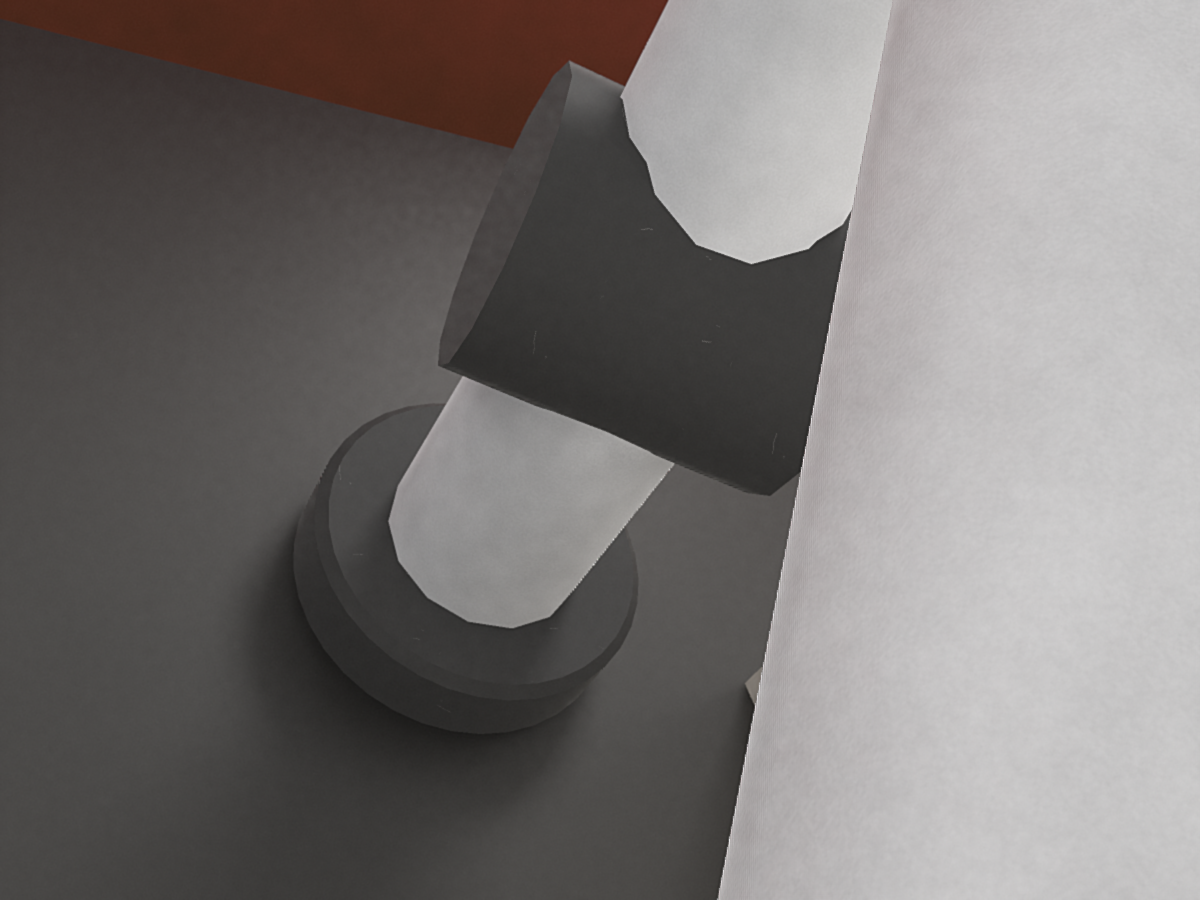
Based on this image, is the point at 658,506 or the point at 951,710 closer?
the point at 951,710

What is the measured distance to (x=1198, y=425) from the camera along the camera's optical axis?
0.581 ft

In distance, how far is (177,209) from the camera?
677mm

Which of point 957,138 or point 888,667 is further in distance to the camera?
point 957,138

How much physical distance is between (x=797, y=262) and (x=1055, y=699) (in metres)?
0.30

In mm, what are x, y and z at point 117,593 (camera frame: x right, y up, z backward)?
(-167, -50, -565)

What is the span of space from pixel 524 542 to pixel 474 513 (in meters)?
0.02

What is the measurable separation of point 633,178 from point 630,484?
11.2 centimetres

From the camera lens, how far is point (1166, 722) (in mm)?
160

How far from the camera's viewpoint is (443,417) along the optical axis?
0.56 metres

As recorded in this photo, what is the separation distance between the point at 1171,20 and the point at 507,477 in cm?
33.5

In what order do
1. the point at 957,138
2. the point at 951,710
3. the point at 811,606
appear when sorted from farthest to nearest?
the point at 957,138 > the point at 811,606 > the point at 951,710

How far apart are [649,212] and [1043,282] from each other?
0.26 meters

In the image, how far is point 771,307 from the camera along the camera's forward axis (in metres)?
0.45

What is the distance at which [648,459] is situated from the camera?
1.665 feet

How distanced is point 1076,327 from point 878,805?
6.0 cm

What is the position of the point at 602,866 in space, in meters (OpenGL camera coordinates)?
(0.001, -0.149, -0.584)

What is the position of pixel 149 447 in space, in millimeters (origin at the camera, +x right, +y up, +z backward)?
(-167, 1, -605)

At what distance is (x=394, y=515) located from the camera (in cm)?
58.2

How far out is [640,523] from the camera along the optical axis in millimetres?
685

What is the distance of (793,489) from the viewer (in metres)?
0.73

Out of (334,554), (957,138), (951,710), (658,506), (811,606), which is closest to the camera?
(951,710)
